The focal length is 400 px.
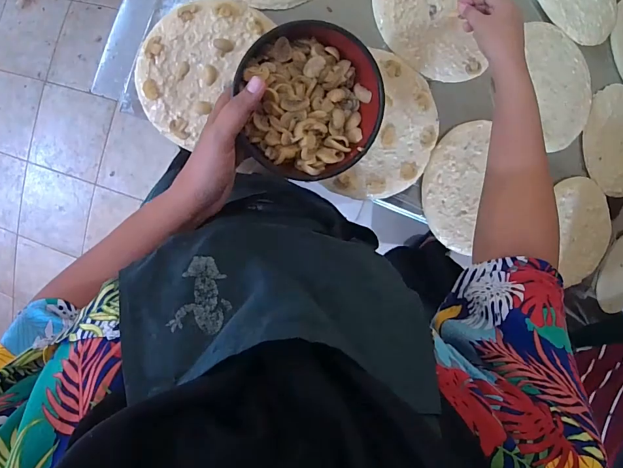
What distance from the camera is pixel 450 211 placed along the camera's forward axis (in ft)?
1.83

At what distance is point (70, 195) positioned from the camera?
47.76 inches

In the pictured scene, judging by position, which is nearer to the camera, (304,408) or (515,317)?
(304,408)

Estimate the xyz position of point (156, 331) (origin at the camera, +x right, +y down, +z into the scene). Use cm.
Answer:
(-8.6, 5.4, 20.7)

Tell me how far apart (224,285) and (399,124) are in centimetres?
36.3

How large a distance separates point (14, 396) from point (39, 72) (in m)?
1.33

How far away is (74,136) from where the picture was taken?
115.9 centimetres

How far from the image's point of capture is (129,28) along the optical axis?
1.509 ft

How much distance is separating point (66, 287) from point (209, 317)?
16.7cm

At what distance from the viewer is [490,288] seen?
325 mm

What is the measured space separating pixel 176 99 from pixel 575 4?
0.64m

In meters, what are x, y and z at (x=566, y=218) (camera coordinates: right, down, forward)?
(0.442, -0.029, 0.592)

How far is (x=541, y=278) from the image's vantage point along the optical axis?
311mm

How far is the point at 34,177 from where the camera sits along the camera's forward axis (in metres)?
1.17

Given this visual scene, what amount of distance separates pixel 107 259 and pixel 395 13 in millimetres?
448

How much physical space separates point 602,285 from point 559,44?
537 millimetres

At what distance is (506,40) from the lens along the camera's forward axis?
0.37 m

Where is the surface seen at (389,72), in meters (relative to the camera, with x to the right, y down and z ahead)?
(0.103, -0.209, 0.485)

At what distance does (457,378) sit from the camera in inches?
8.68
